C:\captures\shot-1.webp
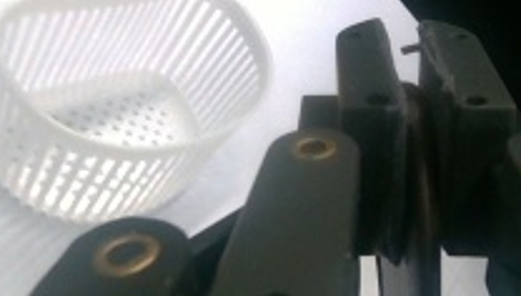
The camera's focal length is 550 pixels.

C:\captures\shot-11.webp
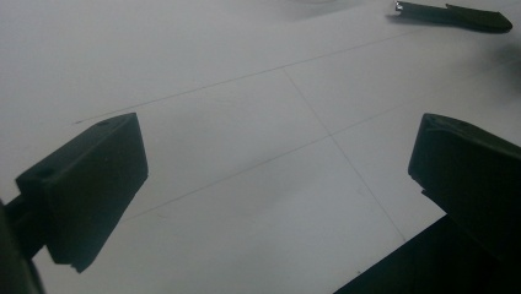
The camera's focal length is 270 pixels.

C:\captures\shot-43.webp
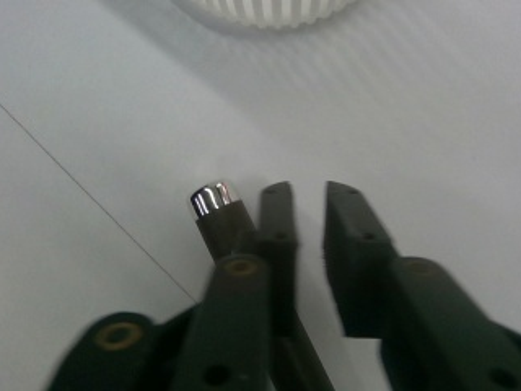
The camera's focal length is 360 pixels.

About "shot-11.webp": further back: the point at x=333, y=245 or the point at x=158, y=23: the point at x=158, y=23
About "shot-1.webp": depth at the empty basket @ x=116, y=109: 14.2 in
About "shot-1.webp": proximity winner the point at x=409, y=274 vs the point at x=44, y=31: the point at x=409, y=274
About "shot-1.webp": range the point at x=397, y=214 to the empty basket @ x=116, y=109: 11.5 in
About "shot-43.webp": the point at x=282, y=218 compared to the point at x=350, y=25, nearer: the point at x=282, y=218
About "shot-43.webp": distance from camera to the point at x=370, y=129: 5.7 in
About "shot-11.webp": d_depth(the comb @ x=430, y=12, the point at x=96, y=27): 4.1 in
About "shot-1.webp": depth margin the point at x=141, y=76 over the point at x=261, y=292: 12.4 in
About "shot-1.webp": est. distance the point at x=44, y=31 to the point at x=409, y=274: 9.4 in
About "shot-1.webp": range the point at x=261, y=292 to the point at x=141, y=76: 13.0 in
